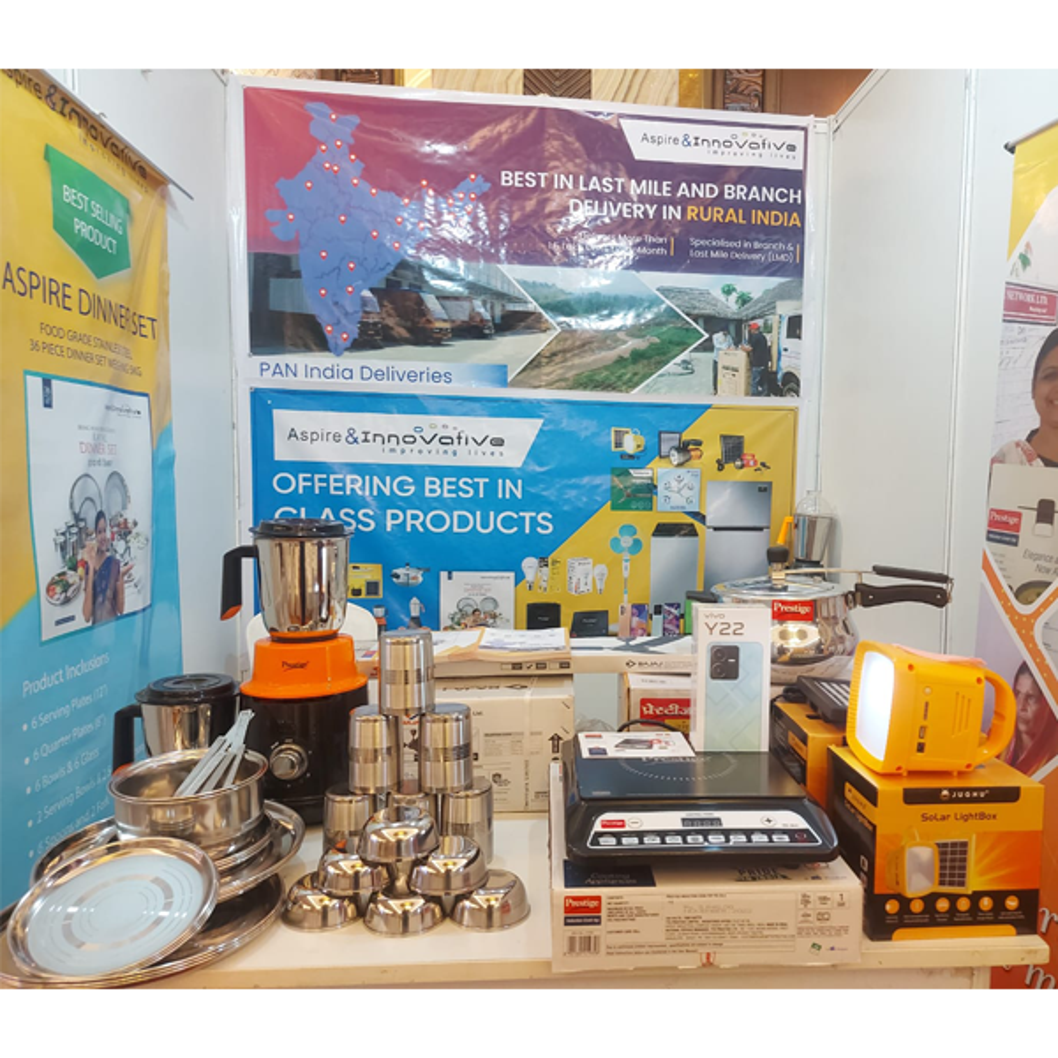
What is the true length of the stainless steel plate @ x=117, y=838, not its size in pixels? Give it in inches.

12.1

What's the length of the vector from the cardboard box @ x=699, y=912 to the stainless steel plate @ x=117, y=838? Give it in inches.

28.6

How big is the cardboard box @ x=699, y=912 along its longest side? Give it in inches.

14.1

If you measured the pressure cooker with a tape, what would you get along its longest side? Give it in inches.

16.9

